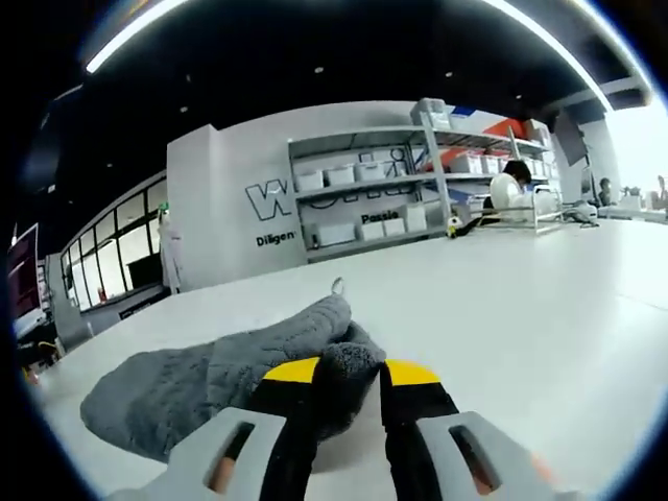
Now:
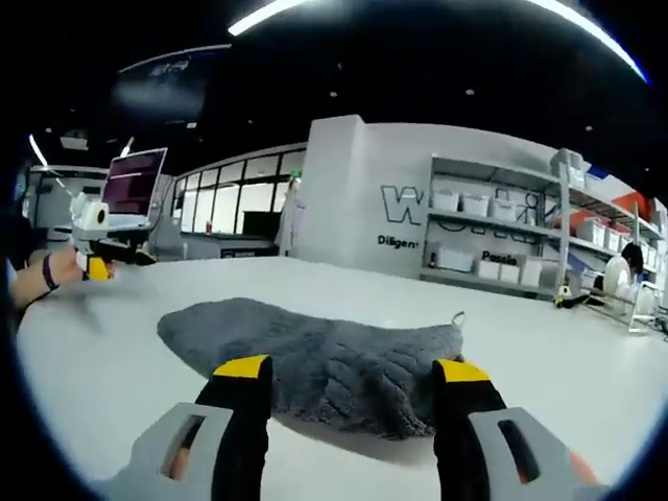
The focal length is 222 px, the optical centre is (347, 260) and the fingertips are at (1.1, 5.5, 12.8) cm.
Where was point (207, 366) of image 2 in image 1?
[123, 440]
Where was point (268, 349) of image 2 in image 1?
[159, 397]
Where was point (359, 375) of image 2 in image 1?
[235, 391]
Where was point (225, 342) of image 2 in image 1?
[128, 408]
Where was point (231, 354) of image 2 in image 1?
[134, 417]
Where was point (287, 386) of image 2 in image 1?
[179, 429]
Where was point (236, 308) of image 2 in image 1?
[132, 367]
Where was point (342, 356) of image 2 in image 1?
[214, 376]
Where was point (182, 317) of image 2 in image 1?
[92, 399]
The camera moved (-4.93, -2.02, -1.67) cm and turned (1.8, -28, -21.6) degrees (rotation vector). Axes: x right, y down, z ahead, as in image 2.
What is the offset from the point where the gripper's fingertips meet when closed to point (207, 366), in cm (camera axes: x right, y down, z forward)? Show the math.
Match in image 1: (123, 440)
Lens distortion: too large to triangulate
Depth: about 15.8 cm
Right of the camera: about -13.1 cm
Down from the camera: about 9.9 cm
From the fingertips = (right, down, depth) - fingertips = (-13.1, 9.9, 15.8) - (1.1, 5.5, 12.8) = (-14.2, 4.4, 3.0) cm
Between the fingers? no
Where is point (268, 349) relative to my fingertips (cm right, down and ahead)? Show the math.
Match in image 1: (159, 397)
Lens distortion: too large to triangulate
Depth: about 19.9 cm
Right of the camera: about -7.9 cm
Down from the camera: about 8.8 cm
From the fingertips = (right, down, depth) - fingertips = (-7.9, 8.8, 19.9) - (1.1, 5.5, 12.8) = (-9.0, 3.3, 7.1) cm
Between the fingers? no
